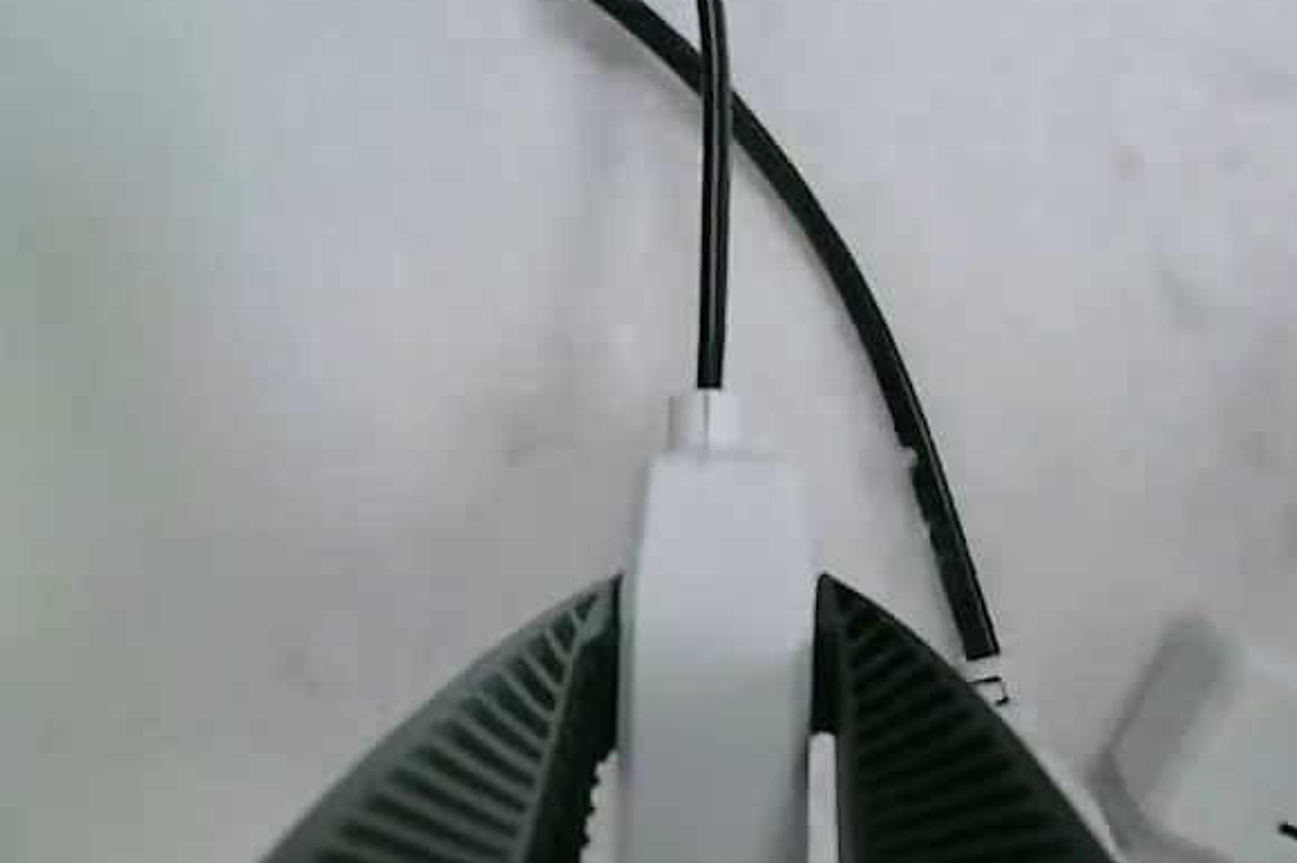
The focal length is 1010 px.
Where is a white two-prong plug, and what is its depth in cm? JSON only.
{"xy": [718, 680], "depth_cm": 11.0}
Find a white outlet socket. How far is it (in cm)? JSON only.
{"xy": [1289, 788], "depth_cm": 13.5}
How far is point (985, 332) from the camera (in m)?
0.135
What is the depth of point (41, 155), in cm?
13.9
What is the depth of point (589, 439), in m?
0.142
